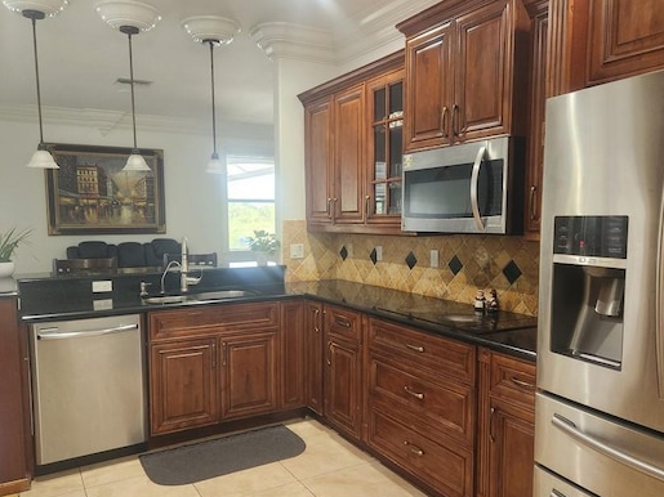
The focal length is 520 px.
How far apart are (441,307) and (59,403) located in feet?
7.27

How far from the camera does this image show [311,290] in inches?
147

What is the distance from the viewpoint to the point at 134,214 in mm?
7340

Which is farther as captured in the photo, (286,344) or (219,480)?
(286,344)

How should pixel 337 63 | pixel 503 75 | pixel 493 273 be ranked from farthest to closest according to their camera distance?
pixel 337 63 → pixel 493 273 → pixel 503 75

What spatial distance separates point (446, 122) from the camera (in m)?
2.74

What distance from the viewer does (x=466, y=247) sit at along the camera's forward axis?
10.3 feet

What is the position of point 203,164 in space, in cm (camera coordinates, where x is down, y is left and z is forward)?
(-128, 196, 792)

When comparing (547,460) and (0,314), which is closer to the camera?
(547,460)

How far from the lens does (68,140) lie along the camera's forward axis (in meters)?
6.94

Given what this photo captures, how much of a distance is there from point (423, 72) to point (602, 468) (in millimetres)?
2113

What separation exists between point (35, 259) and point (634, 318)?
7054 mm

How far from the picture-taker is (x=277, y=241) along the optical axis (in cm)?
417

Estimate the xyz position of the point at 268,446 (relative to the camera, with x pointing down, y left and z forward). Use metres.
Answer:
(1.26, 0.40, 3.26)

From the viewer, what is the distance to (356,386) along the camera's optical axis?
313 cm

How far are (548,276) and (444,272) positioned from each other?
1527 millimetres

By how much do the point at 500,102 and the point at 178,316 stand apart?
7.04 ft

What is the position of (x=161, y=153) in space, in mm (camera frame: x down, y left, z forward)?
(-1365, 2463, 7542)

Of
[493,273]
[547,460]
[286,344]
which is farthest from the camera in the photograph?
[286,344]

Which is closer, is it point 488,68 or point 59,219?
point 488,68

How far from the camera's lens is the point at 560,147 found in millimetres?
1733

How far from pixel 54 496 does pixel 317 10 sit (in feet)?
11.1

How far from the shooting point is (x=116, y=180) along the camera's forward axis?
719 cm
